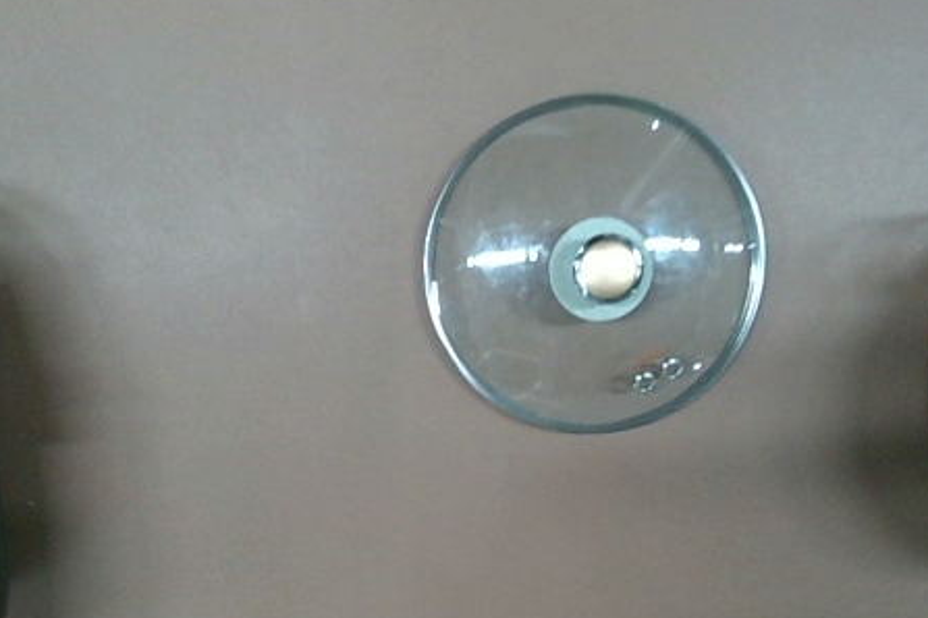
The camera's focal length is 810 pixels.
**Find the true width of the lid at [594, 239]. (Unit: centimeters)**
Somewhere near 24.1 cm.

